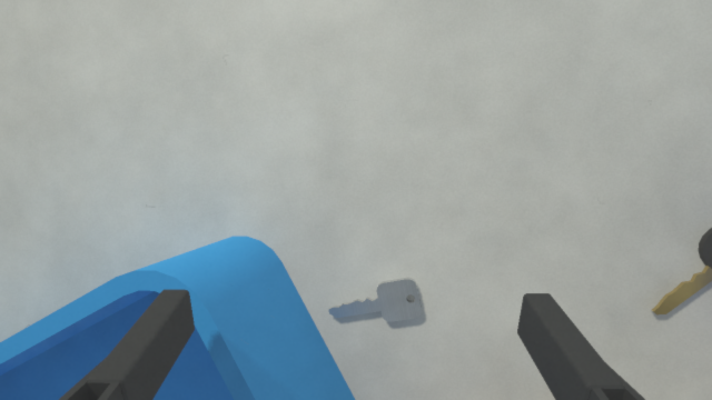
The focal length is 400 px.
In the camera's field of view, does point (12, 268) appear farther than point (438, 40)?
Yes

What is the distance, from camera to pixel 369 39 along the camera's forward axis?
0.18 meters

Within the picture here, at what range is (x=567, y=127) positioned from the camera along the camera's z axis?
0.17 m

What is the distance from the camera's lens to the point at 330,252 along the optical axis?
19.5 cm

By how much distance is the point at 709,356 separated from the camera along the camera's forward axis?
0.565 ft

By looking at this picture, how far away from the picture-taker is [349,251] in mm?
193

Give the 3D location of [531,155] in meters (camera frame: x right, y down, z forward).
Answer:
(0.077, -0.020, 0.178)

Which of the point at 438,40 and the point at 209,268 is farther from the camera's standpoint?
the point at 438,40

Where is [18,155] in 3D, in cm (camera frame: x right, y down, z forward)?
(-18.3, -2.4, 21.8)

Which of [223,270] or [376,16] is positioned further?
[376,16]

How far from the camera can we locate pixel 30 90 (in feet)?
0.70

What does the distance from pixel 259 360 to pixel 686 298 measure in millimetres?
176

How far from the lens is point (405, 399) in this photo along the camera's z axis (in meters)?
0.19

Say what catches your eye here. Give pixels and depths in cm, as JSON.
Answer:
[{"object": "key", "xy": [385, 302], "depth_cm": 18.9}]

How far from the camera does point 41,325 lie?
0.14 m

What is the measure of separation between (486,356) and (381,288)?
5.8cm

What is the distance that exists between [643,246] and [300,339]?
0.505ft

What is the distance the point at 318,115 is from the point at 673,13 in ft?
0.51
